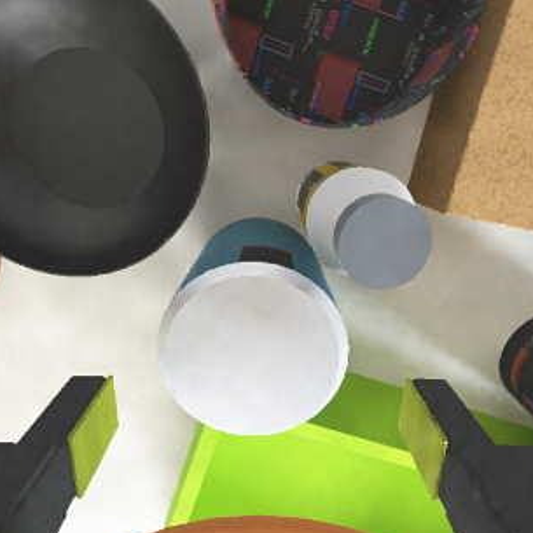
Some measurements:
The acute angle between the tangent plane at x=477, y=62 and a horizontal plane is 90°.
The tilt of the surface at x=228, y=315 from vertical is 90°.
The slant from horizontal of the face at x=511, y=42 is 2°.
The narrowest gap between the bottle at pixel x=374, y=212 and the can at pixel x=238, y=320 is 5 millimetres.
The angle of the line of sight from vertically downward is 15°.
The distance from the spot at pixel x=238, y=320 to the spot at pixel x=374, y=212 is 61 millimetres.
